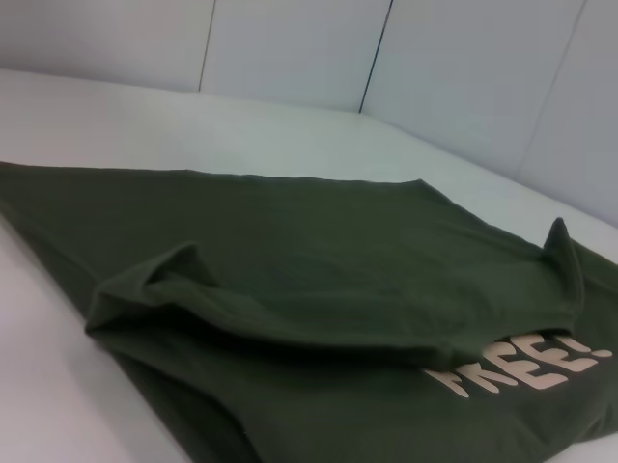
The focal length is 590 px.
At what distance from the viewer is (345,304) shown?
1.355 feet

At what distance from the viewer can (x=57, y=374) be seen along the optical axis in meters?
0.28

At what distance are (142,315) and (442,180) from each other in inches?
24.30

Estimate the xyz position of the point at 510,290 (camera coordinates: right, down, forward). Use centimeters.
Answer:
(17.6, 4.7, 50.2)

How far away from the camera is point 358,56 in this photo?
3.892 ft

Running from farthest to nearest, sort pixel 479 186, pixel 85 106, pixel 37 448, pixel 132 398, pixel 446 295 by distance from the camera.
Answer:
1. pixel 479 186
2. pixel 85 106
3. pixel 446 295
4. pixel 132 398
5. pixel 37 448

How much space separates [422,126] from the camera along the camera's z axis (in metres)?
1.15

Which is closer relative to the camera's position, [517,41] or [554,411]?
[554,411]

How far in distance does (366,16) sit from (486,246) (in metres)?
0.71

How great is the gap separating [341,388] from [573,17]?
2.711 ft

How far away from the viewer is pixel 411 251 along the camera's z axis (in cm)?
54.6

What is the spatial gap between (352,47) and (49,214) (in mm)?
865

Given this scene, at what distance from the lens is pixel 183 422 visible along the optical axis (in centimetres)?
26.8

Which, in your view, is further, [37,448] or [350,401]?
[350,401]

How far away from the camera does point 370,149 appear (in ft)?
3.06

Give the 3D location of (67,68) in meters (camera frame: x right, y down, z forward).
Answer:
(-0.349, -0.247, 0.878)

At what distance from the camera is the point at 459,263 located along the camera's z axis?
54.0 cm

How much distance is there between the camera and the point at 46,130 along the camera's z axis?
2.031 feet

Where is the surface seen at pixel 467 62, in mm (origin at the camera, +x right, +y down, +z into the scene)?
(294, -311, 1060)

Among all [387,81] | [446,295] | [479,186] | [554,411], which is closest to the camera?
[554,411]

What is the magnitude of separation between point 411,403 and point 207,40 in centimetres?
81.0

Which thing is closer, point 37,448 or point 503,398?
point 37,448

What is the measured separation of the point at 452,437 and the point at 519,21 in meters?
0.86
